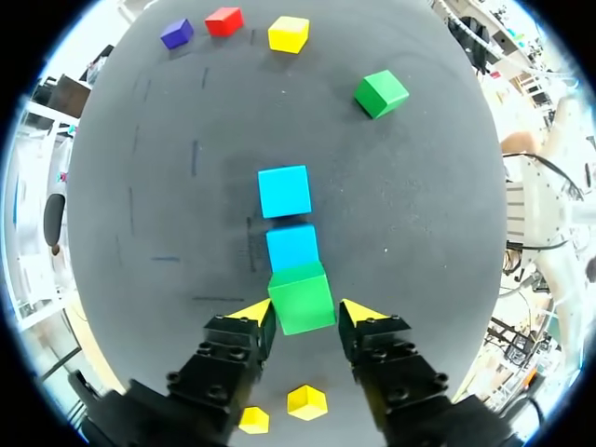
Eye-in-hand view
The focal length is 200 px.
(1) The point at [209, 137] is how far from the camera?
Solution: 5.5in
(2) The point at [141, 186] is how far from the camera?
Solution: 5.4in
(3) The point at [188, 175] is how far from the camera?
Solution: 5.6in
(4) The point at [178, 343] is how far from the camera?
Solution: 5.9in
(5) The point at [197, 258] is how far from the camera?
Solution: 5.8in
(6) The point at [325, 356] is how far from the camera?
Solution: 6.3in
